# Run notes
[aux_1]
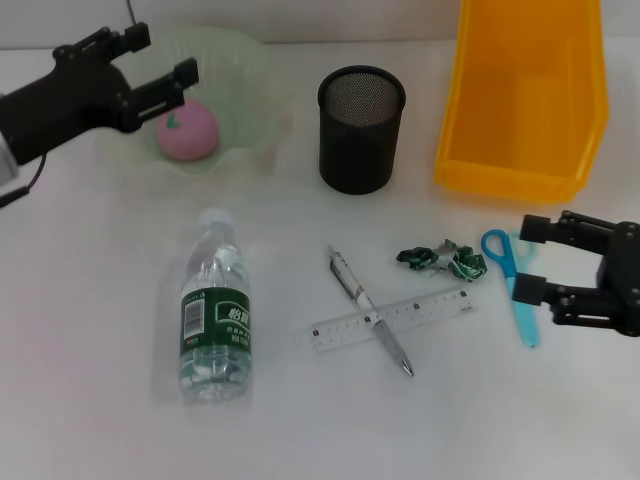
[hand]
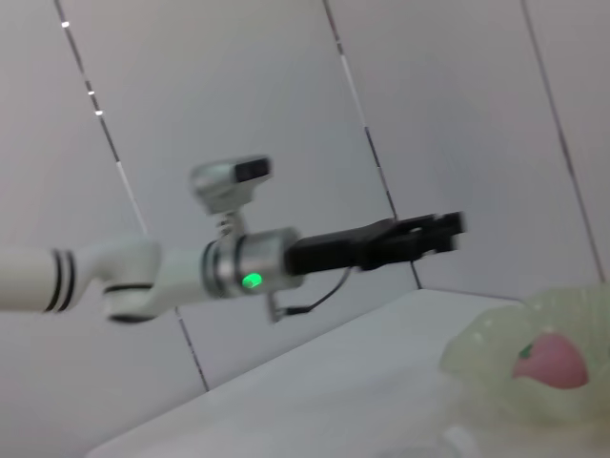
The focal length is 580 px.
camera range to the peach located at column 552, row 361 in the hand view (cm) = 50.5
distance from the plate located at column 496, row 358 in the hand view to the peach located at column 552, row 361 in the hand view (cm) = 9.1
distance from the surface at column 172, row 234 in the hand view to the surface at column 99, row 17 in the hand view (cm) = 33.4
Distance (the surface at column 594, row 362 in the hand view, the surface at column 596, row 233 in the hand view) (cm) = 14.5
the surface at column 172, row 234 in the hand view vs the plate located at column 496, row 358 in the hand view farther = surface at column 172, row 234 in the hand view
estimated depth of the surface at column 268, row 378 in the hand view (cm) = 87.0
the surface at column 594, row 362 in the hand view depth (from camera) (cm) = 55.7
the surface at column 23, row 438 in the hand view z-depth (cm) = 83.1
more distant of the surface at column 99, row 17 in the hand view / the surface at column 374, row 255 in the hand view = surface at column 99, row 17 in the hand view
